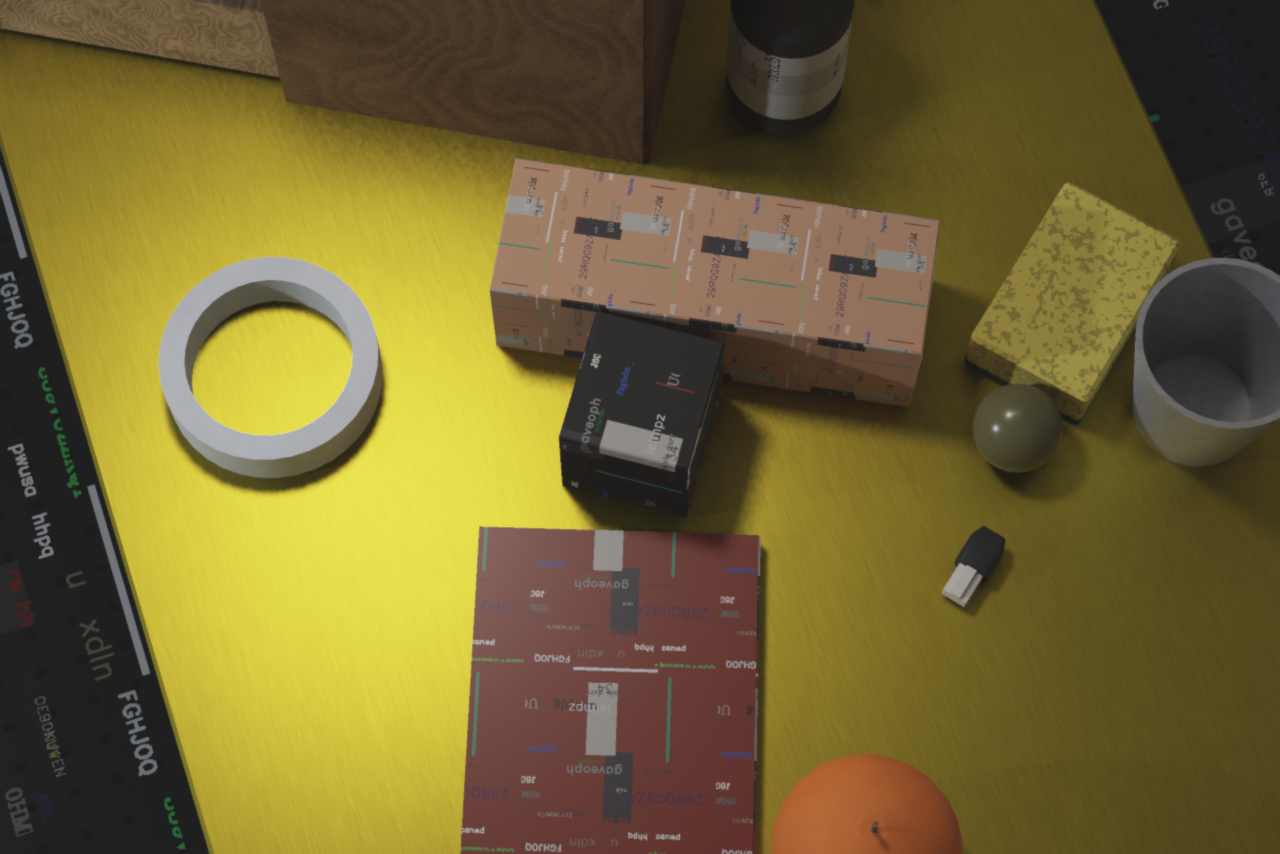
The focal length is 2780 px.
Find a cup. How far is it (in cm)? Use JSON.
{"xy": [1208, 360], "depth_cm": 127.9}
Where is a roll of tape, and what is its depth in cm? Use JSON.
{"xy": [241, 294], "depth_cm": 127.8}
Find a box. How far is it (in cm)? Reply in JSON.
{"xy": [641, 413], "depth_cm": 120.5}
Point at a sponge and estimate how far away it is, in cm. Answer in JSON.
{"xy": [1071, 301], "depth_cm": 125.8}
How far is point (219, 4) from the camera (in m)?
1.273
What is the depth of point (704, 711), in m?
1.211
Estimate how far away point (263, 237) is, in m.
1.304
